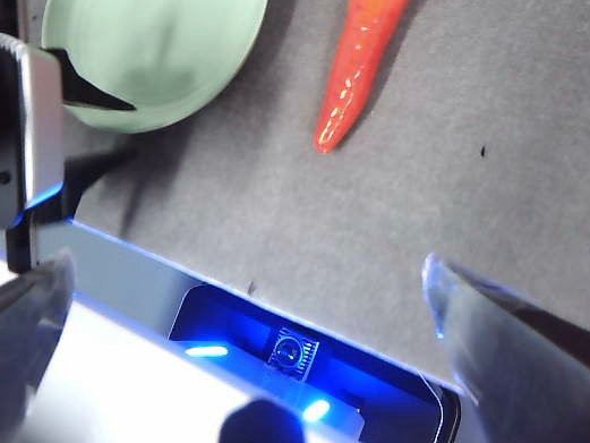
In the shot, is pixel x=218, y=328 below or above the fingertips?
below
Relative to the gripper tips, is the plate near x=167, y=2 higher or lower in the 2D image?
higher
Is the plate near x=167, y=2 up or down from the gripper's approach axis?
up
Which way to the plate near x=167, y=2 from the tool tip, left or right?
left
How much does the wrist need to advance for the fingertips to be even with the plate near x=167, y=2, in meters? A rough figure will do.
0.32 meters
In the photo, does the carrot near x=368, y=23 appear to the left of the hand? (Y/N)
N
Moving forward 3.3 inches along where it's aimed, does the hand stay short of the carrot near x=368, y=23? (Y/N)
Y
